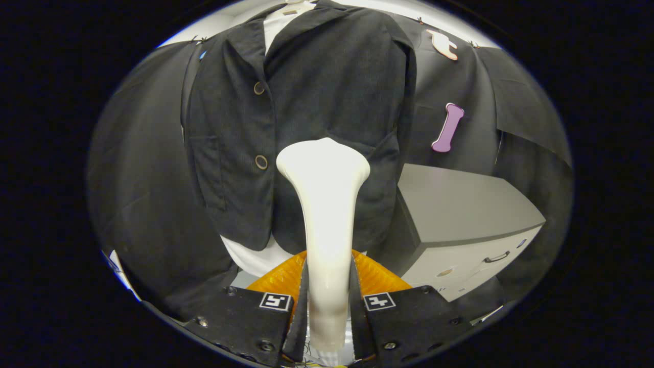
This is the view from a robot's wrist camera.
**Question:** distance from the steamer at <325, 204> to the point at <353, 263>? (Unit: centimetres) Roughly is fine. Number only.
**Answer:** 6

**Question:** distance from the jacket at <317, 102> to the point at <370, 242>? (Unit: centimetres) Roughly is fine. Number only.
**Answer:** 29

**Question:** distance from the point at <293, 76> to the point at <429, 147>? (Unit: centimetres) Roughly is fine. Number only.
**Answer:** 74

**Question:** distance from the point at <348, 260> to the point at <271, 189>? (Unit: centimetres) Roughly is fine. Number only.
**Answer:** 18

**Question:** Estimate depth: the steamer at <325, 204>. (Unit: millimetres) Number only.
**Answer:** 128

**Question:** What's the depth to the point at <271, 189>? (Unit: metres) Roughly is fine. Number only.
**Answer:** 0.24

